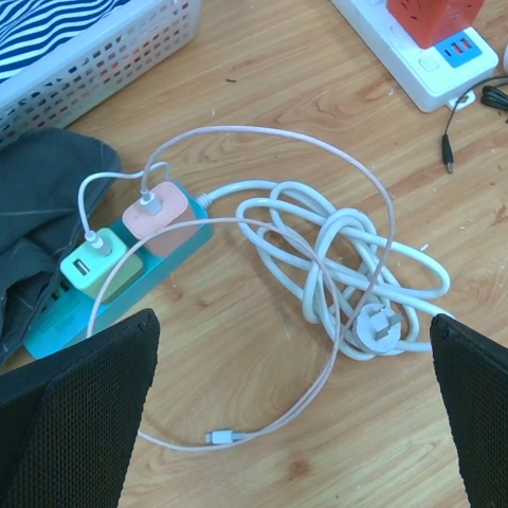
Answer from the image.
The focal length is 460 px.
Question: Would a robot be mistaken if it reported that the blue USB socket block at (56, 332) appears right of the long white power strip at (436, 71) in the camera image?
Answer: yes

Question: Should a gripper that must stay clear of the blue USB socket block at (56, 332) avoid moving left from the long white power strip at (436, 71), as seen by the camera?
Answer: yes

